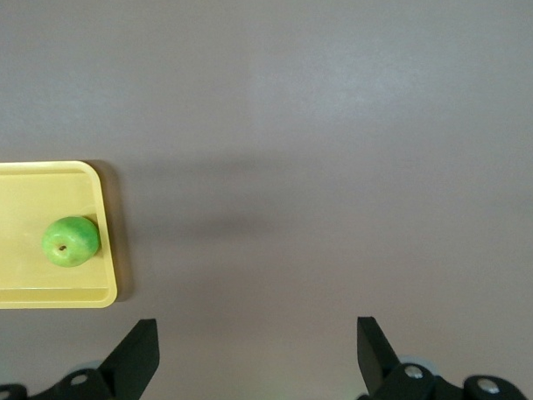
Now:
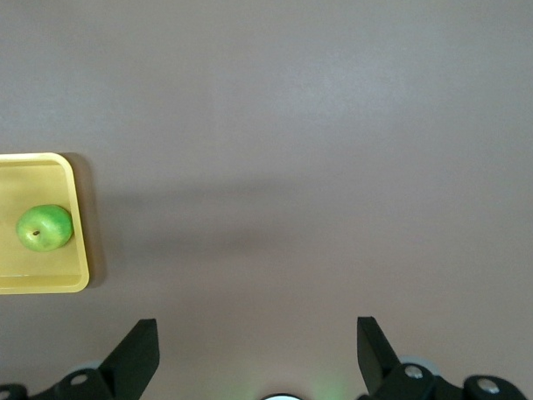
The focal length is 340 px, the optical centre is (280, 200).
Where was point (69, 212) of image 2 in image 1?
[96, 223]
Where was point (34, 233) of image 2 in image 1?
[60, 248]
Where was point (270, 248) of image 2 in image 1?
[312, 262]
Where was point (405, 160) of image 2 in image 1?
[463, 169]
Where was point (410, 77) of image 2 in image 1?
[473, 77]
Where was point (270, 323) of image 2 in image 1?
[309, 340]
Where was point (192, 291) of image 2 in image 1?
[227, 306]
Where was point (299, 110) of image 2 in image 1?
[348, 114]
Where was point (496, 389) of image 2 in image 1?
on the gripper
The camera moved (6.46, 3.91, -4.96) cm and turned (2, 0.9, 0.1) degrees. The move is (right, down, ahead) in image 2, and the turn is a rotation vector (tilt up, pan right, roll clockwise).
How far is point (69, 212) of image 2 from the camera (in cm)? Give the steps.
In image 1: (96, 223)
Lens distortion: small
Corrected for the turn = (96, 223) rotated by (-2, -0.9, -0.1) degrees = (89, 236)
Disparity in y = 236 − 212 = 24 px
Pixels from centre = 236 − 200 = 36 px
Depth = (focal length × move down − pixels from centre × move ahead) ÷ disparity = (340 × 3.91 − 36 × (-4.96)) ÷ 24 = (1329.4 − (-178.56)) ÷ 24 = 1507.96 ÷ 24 = 62.8 cm
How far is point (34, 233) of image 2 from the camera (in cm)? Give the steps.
In image 1: (60, 248)
Lens distortion: small
Corrected for the turn = (60, 248) rotated by (-2, -0.9, -0.1) degrees = (51, 261)
Disparity in y = 261 − 233 = 28 px
Pixels from centre = 261 − 200 = 61 px
Depth = (focal length × move down − pixels from centre × move ahead) ÷ disparity = (340 × 3.91 − 61 × (-4.96)) ÷ 28 = (1329.4 − (-302.56)) ÷ 28 = 1631.96 ÷ 28 = 58.3 cm
